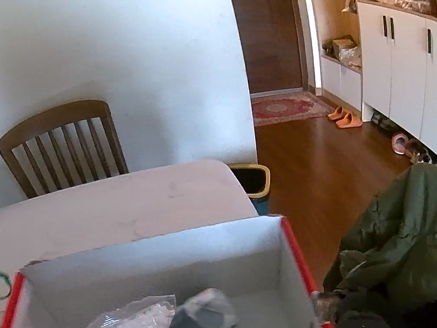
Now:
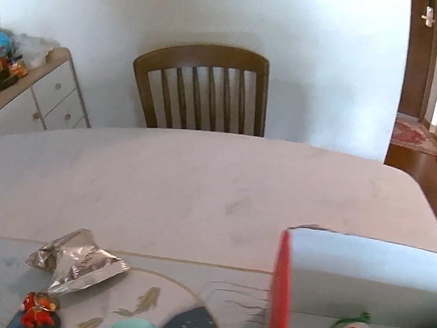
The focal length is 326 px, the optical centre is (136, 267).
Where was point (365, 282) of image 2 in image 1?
[103, 284]
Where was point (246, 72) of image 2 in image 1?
[93, 119]
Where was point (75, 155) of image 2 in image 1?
out of view
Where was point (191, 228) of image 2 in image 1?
hidden
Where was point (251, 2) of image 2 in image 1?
[80, 54]
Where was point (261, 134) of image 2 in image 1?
[125, 168]
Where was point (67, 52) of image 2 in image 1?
out of view
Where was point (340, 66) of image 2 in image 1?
[179, 77]
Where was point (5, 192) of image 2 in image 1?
out of view
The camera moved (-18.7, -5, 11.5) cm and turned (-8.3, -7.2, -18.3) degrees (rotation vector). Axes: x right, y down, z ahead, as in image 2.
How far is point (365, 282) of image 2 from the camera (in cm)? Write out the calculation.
Match in image 1: (103, 284)
Lens distortion: too large to triangulate
Depth by eye ≈ 23.2 cm
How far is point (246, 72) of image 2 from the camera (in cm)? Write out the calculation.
Match in image 1: (93, 119)
Lens distortion: too large to triangulate
Depth by eye ≈ 88.1 cm
